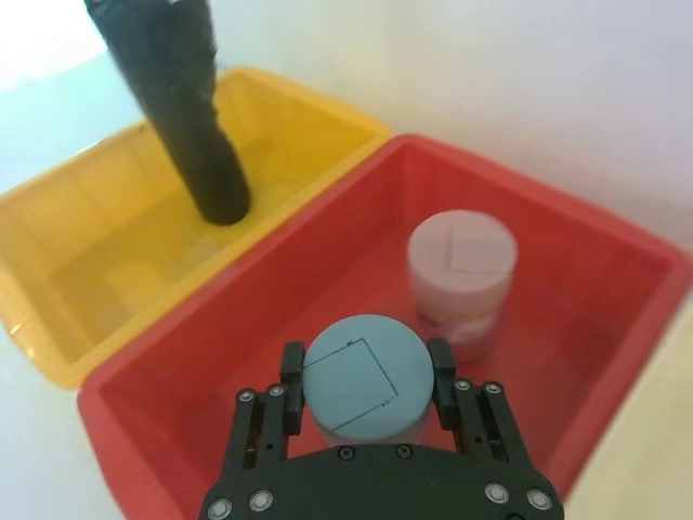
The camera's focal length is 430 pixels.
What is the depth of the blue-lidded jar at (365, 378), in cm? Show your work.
Actual span ≈ 4.6 cm
Edges: (303, 378), (433, 378)
Span in the image = 433 - 303 = 130 px
Distance = focal length × actual span / span in the image = 430 × 4.6 / 130 = 15.2 cm
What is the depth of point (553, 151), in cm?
30.2
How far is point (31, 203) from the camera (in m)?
0.323
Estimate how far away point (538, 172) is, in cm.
32.0
